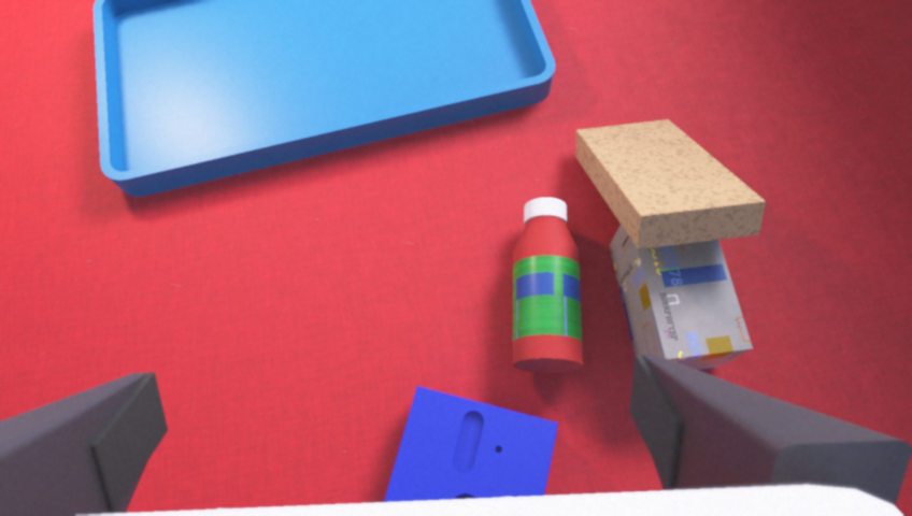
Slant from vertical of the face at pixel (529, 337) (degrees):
53
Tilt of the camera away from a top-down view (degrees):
22
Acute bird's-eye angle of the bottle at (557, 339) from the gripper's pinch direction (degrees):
85
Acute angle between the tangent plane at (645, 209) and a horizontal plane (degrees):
36
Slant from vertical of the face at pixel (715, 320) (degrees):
90
